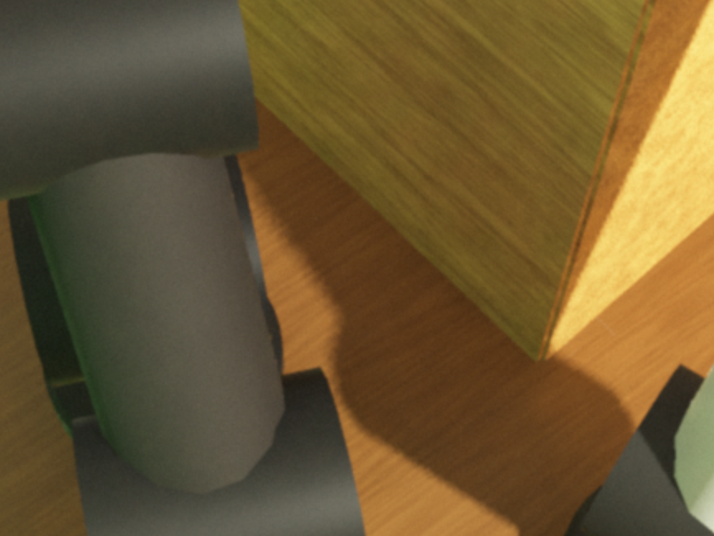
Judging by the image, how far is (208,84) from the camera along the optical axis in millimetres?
570

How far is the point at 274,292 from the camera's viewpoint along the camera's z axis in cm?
94.2

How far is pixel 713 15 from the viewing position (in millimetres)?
678

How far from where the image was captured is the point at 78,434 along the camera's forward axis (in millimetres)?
670

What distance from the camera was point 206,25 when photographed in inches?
22.12

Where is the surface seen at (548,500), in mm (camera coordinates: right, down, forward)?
(108, 132, 885)

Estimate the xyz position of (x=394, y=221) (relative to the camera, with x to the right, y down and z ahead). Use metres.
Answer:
(0.023, -0.028, 0.956)

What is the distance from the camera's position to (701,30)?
2.236 ft

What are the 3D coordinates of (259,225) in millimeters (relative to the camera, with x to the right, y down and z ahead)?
(-60, -26, 963)

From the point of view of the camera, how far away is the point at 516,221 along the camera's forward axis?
32.39 inches

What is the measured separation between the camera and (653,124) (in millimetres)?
732

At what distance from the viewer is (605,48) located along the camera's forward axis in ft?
2.138
